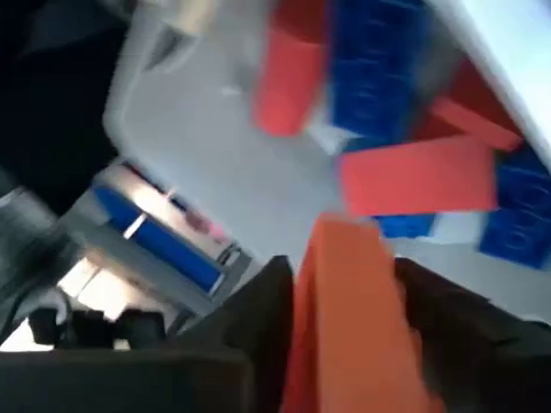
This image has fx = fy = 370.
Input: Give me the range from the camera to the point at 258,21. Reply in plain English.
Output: I'd say 17.4cm.
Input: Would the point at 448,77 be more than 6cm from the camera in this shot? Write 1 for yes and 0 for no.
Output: 1
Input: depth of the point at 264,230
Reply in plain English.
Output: The point at 264,230 sits about 19.8cm away.
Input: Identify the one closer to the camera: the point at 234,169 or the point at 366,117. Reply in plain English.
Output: That's the point at 366,117.
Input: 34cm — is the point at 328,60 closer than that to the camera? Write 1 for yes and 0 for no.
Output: 1
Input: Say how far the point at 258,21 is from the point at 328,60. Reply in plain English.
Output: About 4.4cm apart.
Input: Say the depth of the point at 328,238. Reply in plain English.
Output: 10.2cm.
